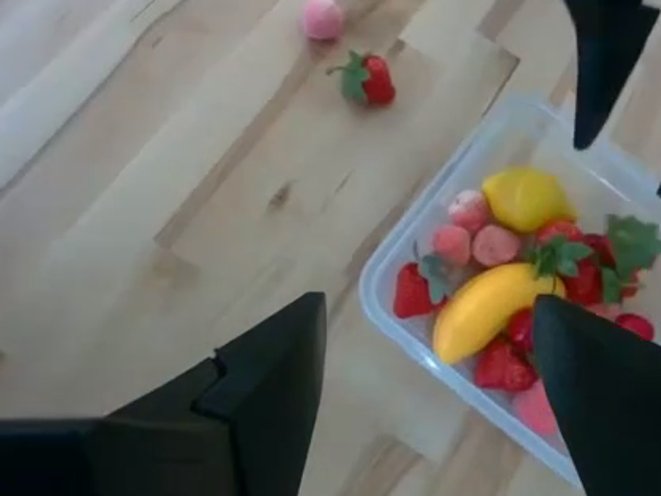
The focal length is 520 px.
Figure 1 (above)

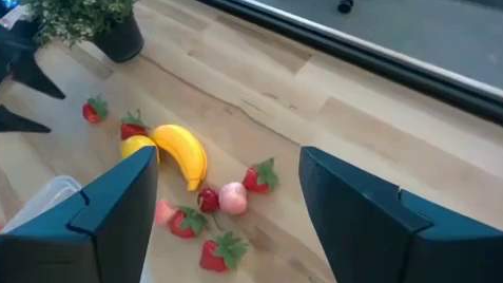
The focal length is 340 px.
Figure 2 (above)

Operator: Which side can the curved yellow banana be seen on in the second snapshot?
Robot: Left.
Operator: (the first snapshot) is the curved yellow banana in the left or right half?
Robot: Right.
